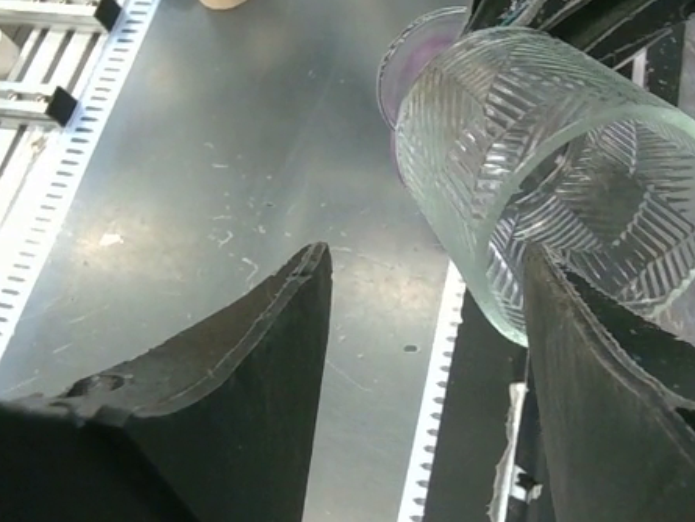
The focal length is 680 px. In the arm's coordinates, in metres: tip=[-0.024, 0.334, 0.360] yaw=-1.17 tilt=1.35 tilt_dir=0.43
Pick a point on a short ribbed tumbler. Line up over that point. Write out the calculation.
Short ribbed tumbler: at (613, 174)
Going straight down, the gripper lands at: (497, 431)
Gap right in the picture ≈ 0.046 m
Gap up in the picture ≈ 0.030 m
Picture right, in the arm's axes = (cos(yaw), sin(yaw)) = (cos(-1.17), sin(-1.17)) = (0.390, -0.921)
Picture up, in the arm's axes = (-sin(yaw), cos(yaw)) = (0.921, 0.390)
Move = gap right * picture right + gap up * picture up = 0.046 * (0.390, -0.921) + 0.030 * (0.921, 0.390) = (0.046, -0.031) m
Goal = tip + move = (-0.024, 0.334) + (0.046, -0.031) = (0.022, 0.303) m
Distance to move = sqrt(0.046^2 + (-0.031)^2) = 0.055 m
Lined up before the move (within 0.02 m)? 0.055 >= 0.02, so no
